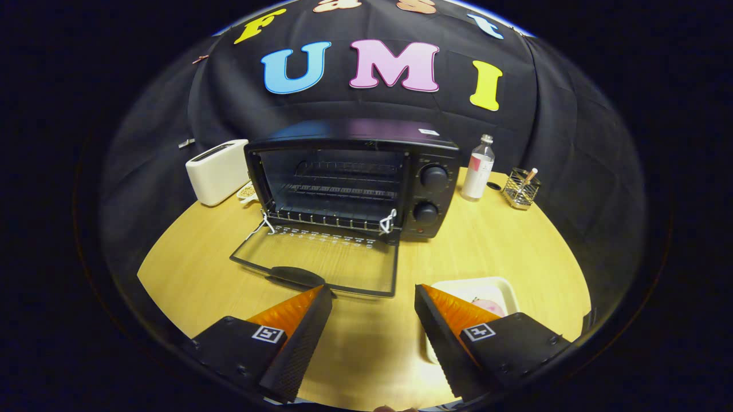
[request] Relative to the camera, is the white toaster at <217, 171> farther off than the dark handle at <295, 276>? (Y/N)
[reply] Y
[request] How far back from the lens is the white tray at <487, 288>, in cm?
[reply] 23.4cm
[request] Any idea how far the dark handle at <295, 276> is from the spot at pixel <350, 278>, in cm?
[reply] 8.2cm
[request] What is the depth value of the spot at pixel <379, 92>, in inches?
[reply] 23.3in
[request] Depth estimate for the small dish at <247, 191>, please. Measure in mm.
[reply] 440mm
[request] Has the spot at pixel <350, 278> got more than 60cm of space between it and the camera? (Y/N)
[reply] N
